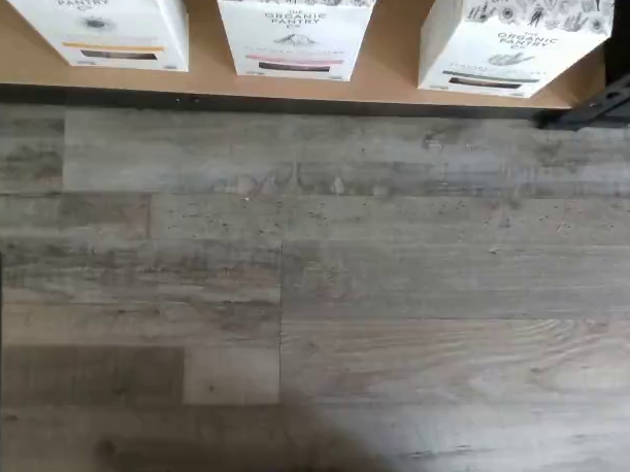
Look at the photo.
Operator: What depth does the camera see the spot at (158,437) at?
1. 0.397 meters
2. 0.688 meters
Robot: 2.
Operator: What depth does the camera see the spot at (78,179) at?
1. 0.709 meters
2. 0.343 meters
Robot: 1.
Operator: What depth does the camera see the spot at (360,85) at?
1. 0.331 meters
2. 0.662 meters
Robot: 2.
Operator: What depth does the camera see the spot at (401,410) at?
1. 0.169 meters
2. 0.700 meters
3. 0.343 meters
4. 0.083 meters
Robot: 2.
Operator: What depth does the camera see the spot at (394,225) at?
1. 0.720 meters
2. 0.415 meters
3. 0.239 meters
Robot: 1.
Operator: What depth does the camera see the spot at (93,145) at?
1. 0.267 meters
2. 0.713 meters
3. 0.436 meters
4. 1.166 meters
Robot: 2.
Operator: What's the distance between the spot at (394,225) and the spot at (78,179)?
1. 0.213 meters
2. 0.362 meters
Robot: 2.
